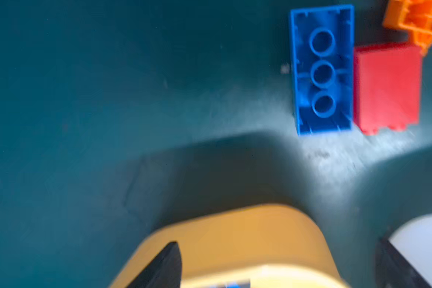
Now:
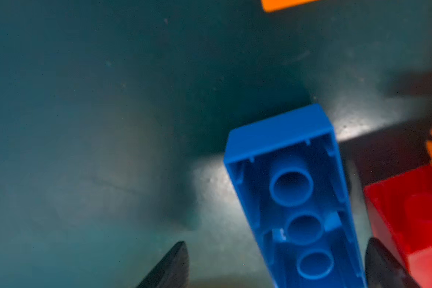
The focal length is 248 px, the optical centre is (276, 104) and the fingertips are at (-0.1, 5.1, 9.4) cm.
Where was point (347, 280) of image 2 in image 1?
[339, 119]
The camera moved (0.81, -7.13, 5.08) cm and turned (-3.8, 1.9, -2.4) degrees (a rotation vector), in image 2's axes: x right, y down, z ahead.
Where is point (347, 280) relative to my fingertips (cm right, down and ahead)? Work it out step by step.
Match in image 1: (339, 119)
Lens distortion: small
Corrected for the turn = (339, 119) rotated by (3.8, -1.9, 2.4) degrees = (330, 105)
Parallax in y = 105 − 280 = -175 px
Pixels from centre = 105 − 104 = 1 px
Depth = (focal length × move down − pixels from centre × move ahead) ÷ parallax = (248 × (-7.13) − 1 × 5.08) ÷ (-175) = (-1768.24 − 5.08) ÷ (-175) = -1773.32 ÷ (-175) = 10.1 cm
Right of the camera ≈ 2.9 cm
Down from the camera ≈ 6.6 cm
From the fingertips = (right, down, depth) − fingertips = (2.9, 6.6, 10.1) − (-0.1, 5.1, 9.4) = (3.0, 1.5, 0.7) cm
Would closing now pinch that exact spot? maybe
